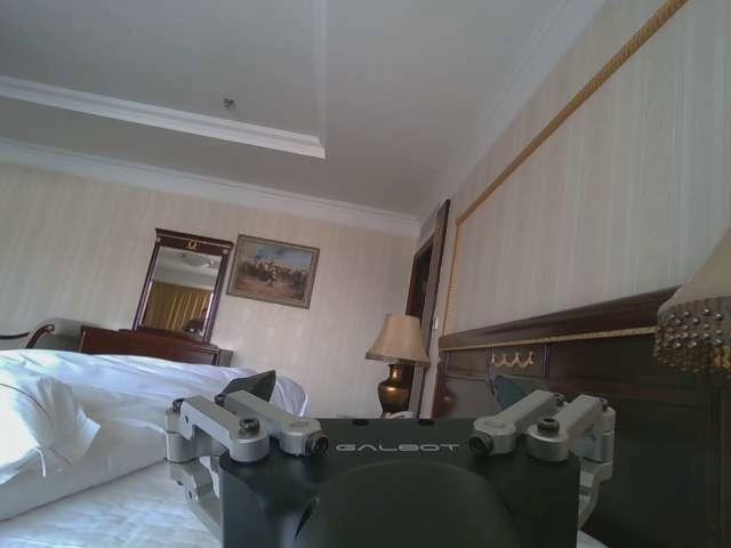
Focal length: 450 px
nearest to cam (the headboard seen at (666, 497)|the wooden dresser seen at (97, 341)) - the headboard
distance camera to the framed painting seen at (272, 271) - 418 cm
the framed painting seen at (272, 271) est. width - 75 cm
